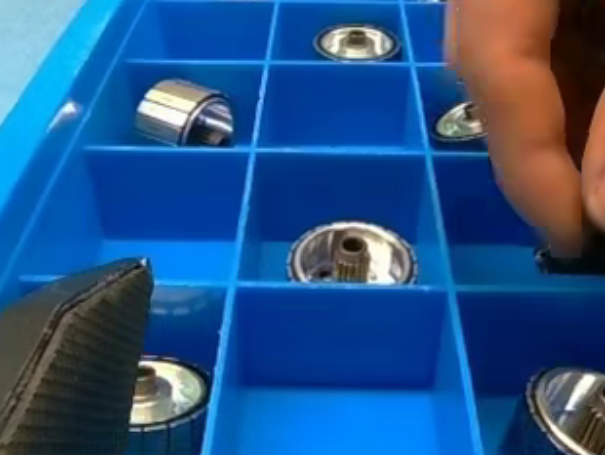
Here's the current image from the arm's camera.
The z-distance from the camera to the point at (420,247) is 23.4 centimeters.
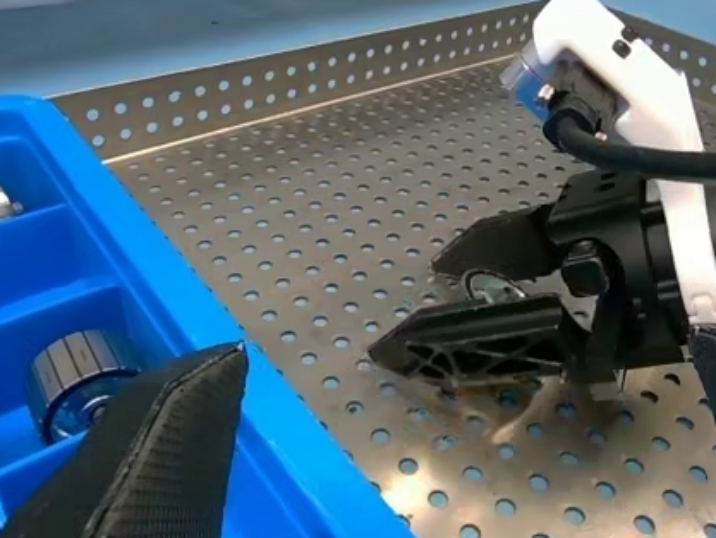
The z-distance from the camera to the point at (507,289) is 26.1 centimeters.
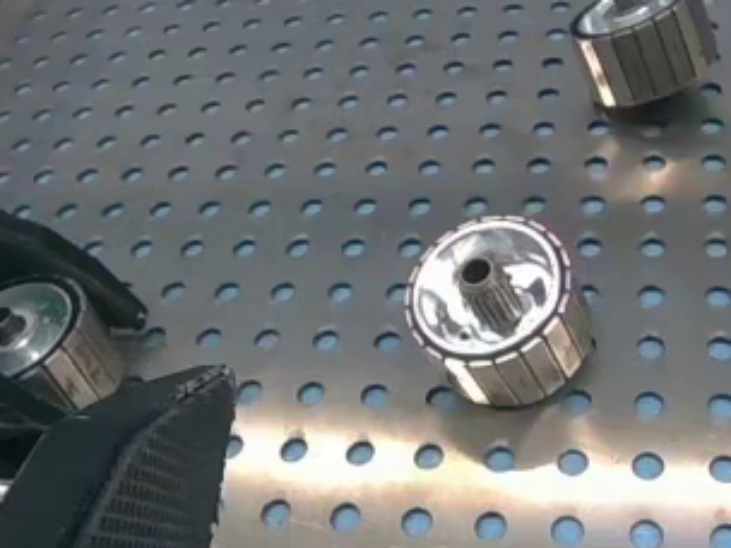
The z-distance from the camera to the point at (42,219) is 29.9 centimeters.
